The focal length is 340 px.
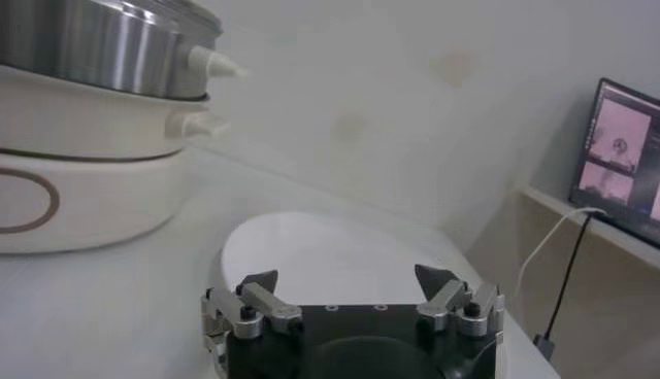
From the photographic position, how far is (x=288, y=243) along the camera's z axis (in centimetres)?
42.8

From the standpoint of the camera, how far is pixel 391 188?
748 millimetres

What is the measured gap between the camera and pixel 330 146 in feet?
2.351

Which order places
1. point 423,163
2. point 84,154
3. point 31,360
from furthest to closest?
point 423,163 > point 84,154 > point 31,360

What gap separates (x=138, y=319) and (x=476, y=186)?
2.295 ft

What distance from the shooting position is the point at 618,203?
0.662 meters

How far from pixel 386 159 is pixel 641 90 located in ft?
1.859

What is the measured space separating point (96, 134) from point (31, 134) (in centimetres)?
3.8

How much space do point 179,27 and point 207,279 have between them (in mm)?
226

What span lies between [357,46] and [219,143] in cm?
33.9

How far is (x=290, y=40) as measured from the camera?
0.654 metres

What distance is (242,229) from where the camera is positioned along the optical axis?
0.390 meters

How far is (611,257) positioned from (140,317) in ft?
3.161

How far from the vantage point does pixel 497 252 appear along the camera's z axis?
2.651 ft

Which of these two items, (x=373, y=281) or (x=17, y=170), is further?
(x=373, y=281)

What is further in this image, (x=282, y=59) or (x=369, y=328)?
(x=282, y=59)

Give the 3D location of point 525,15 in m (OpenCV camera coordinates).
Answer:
(0.384, -0.358, 0.670)

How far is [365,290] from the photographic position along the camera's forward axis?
1.301 feet

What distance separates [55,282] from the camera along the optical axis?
0.260 metres

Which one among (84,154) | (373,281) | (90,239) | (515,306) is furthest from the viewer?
(515,306)

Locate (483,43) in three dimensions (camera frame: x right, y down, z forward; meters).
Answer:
(0.304, -0.307, 0.680)

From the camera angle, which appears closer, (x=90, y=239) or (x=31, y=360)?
(x=31, y=360)

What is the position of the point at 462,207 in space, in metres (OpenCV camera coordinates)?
(0.295, 0.027, 0.771)
